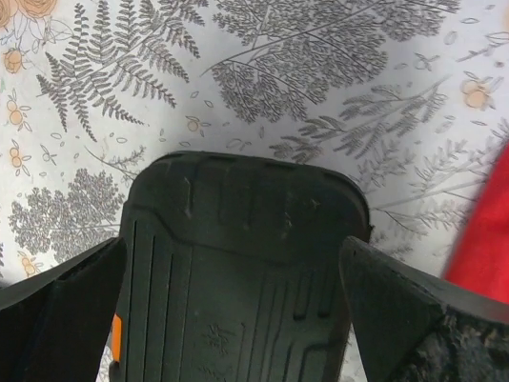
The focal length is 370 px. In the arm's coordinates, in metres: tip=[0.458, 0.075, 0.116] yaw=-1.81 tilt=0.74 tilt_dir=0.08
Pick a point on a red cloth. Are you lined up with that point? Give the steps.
Red cloth: pixel (493, 261)
Going straight down, the gripper lands at: (257, 220)
Gap right in the image ≈ 0.124 m
Gap up in the image ≈ -0.027 m
Image right, in the arm's axes = (cos(yaw), sin(yaw)) = (cos(-1.81), sin(-1.81)) = (-0.237, -0.972)
Image up, in the arm's axes = (-sin(yaw), cos(yaw)) = (0.972, -0.237)
Move = gap right * image right + gap up * image up = 0.124 * (-0.237, -0.972) + (-0.027) * (0.972, -0.237) = (-0.056, -0.114) m
Target = tip + move = (0.458, 0.075) + (-0.056, -0.114) = (0.402, -0.039) m
Length of the move = sqrt((-0.056)^2 + (-0.114)^2) = 0.127 m
Lined up (within 0.02 m)? 0.127 >= 0.02, so no
